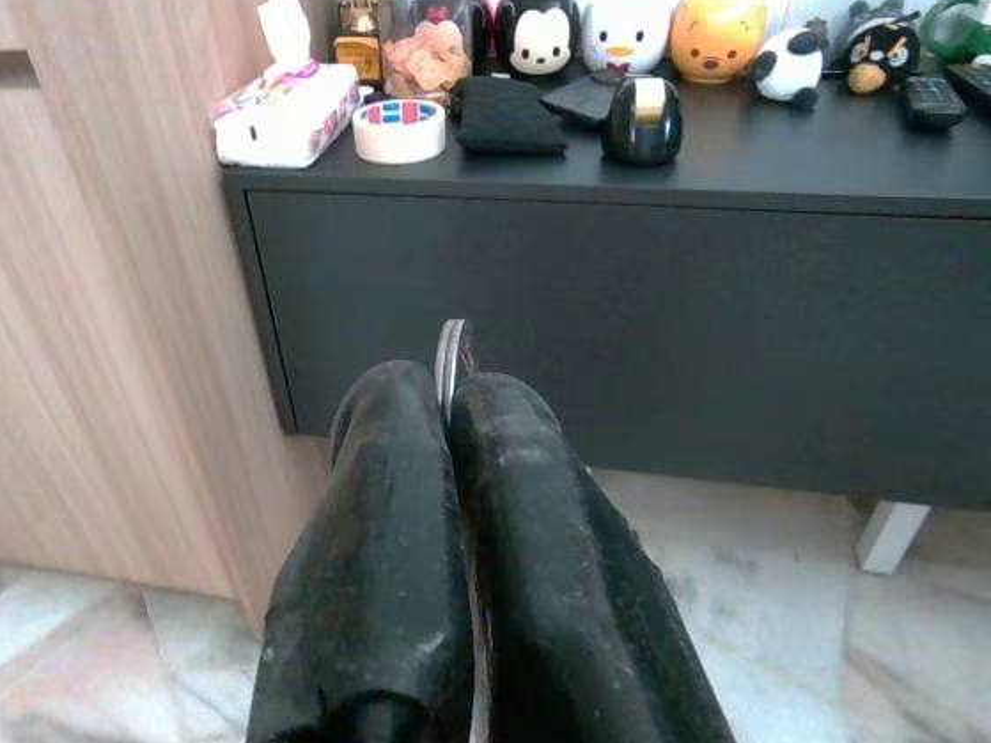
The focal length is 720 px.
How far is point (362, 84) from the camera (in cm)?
85.8
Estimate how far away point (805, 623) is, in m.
0.90
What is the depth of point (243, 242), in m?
0.73
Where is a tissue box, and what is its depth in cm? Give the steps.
Pixel: (284, 119)
Edges: (286, 73), (286, 167)
Apparent size = 167 − 73 = 94 px
Physical size ≈ 8.5 cm
Distance = focal length × physical size ÷ apparent size = 720 × 8.5 ÷ 94 = 65.1 cm
